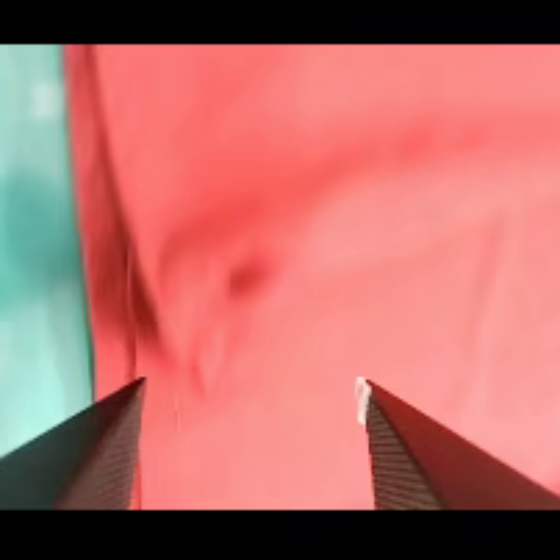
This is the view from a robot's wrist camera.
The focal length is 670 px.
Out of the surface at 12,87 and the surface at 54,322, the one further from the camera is the surface at 54,322.
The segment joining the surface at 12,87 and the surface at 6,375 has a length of 8.4 centimeters.
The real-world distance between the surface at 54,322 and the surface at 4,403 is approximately 2.9 centimeters.
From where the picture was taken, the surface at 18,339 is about 19.5 centimeters away.
